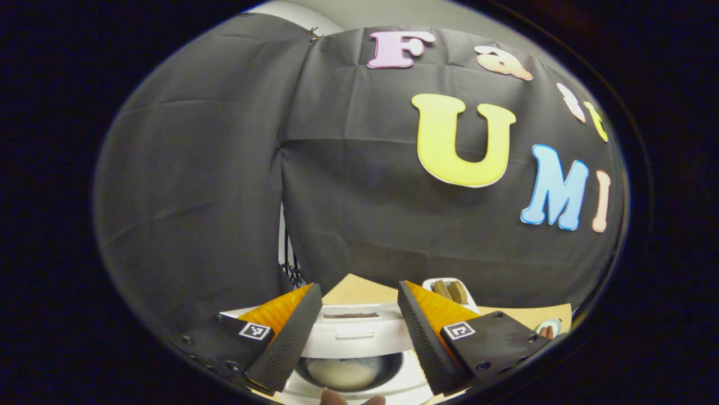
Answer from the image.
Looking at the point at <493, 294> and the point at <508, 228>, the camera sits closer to the point at <508, 228>.
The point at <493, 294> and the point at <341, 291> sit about 0.668 metres from each other.
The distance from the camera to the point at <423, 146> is 0.511 metres.
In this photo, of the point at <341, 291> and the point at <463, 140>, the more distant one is the point at <341, 291>.
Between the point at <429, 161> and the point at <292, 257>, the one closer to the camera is the point at <429, 161>.
